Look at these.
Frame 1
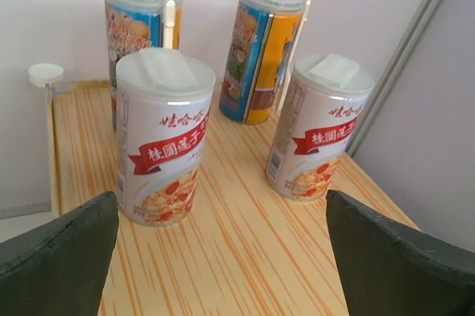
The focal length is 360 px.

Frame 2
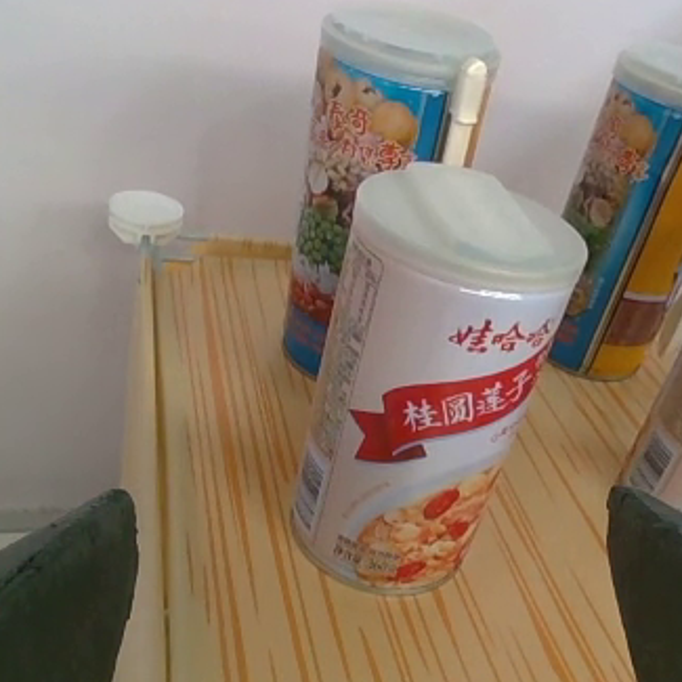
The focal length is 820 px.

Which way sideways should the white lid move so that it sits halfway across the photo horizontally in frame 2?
left
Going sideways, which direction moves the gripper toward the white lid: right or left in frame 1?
left
